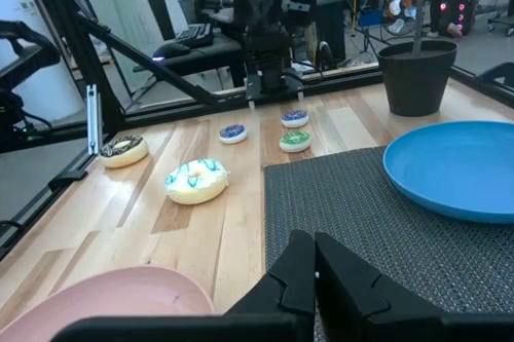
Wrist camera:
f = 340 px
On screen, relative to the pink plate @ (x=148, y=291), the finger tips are higher.
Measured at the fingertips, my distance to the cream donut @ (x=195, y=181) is 34.0 cm.
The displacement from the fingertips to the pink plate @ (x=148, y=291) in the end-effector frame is 12.9 cm to the left, 13.6 cm down and 15.4 cm forward.
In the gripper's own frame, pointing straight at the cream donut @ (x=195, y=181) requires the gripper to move down.
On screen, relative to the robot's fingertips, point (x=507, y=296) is lower.
